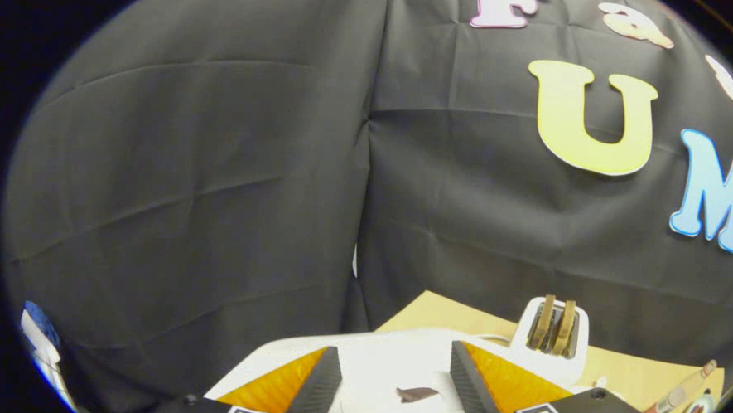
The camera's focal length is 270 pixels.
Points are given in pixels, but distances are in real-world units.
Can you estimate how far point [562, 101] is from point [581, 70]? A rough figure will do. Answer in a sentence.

The distance of point [581, 70] from point [562, 101] is about 13 centimetres.

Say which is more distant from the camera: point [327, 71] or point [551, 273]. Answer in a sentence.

Checking point [327, 71] against point [551, 273], the farther from the camera turns out to be point [327, 71].

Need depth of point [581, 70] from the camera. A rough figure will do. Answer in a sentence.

Looking through the camera, point [581, 70] is about 40 centimetres away.

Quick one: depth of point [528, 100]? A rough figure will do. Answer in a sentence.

Relative to the camera, point [528, 100] sits at a depth of 52 centimetres.

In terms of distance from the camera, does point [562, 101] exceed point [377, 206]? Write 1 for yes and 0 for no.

0

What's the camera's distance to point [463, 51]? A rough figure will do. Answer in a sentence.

Point [463, 51] is at a depth of 60 centimetres.

